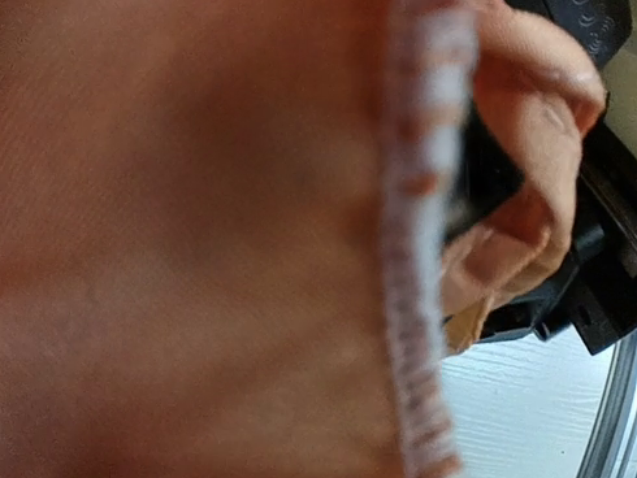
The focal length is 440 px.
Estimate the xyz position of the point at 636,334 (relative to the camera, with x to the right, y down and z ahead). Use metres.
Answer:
(0.263, 0.081, 0.296)

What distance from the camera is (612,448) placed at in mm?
277

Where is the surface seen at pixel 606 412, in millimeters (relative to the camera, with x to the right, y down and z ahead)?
(230, 141, 285)

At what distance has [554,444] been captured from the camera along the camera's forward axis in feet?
0.90

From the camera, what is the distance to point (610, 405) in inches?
11.24

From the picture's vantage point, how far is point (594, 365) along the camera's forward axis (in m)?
0.29

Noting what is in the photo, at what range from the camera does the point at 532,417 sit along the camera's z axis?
27.1cm

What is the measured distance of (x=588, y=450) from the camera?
0.28 meters

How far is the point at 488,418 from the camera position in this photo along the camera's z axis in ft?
0.86

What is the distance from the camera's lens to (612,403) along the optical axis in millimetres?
286

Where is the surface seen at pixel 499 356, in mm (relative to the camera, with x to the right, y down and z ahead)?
(120, 78, 270)

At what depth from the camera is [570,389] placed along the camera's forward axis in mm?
280
